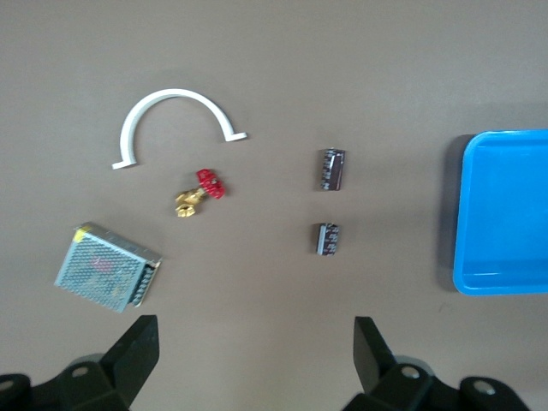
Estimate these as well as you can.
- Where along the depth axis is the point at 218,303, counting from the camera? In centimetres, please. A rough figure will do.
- About 56 centimetres
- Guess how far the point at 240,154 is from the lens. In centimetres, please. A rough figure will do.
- About 51 centimetres
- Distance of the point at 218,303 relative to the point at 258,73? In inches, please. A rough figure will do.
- About 15 inches
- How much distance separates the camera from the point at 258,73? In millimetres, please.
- About 490 millimetres
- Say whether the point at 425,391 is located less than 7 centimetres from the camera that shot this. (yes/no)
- No
